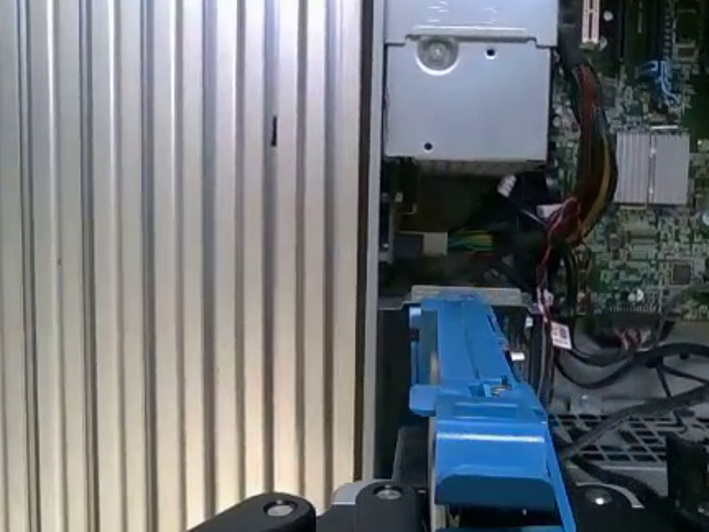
pixel (106, 330) depth value (meters) ... 0.447
pixel (489, 366) depth estimate (meters) ... 0.144
sensor-to-pixel (229, 210) distance (meters) ... 0.429
